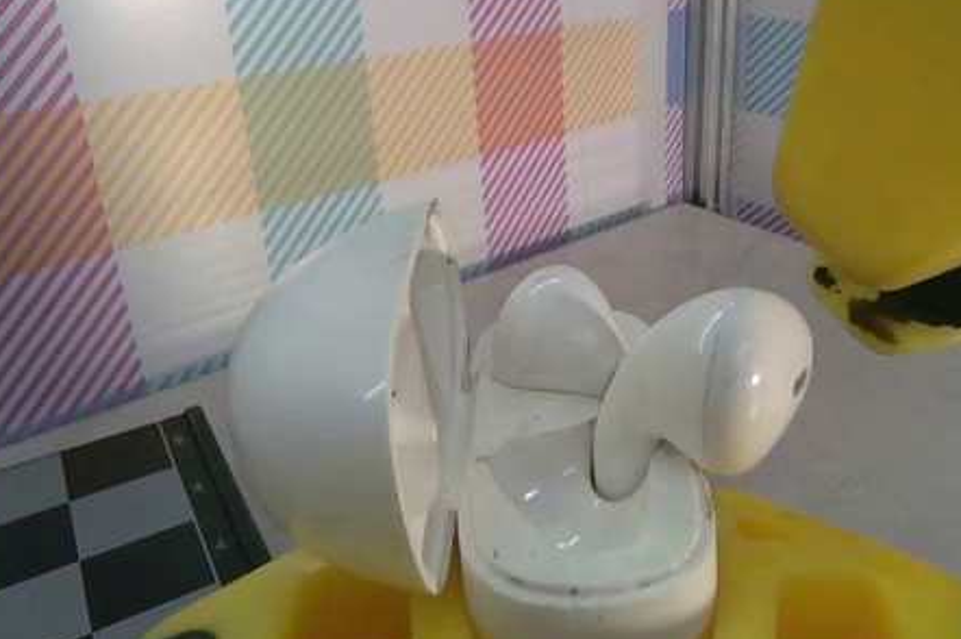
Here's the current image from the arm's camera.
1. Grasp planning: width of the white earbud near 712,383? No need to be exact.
2 cm.
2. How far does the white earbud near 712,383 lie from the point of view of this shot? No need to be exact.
7 cm.
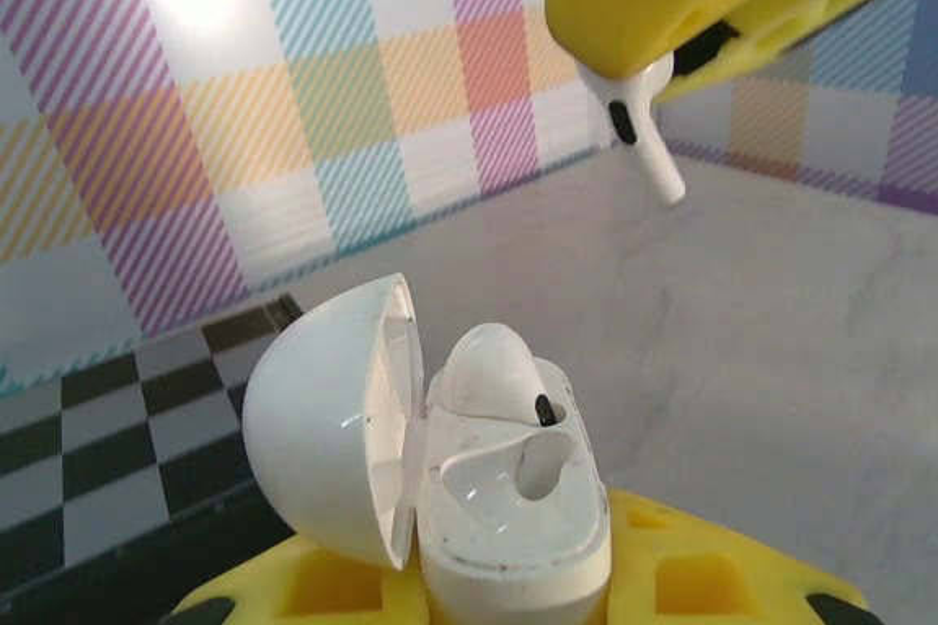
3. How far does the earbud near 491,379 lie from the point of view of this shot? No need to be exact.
8 cm.
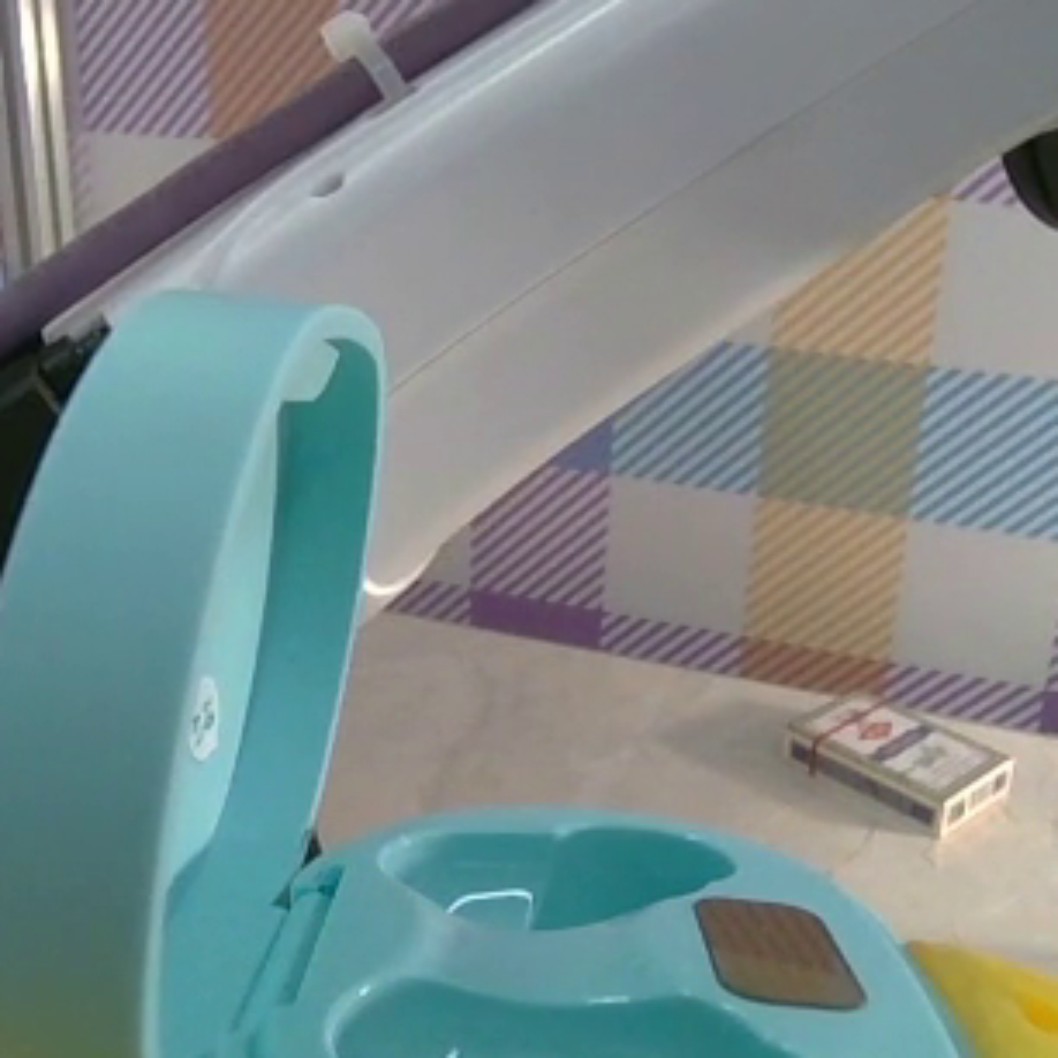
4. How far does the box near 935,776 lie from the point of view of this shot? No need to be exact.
61 cm.
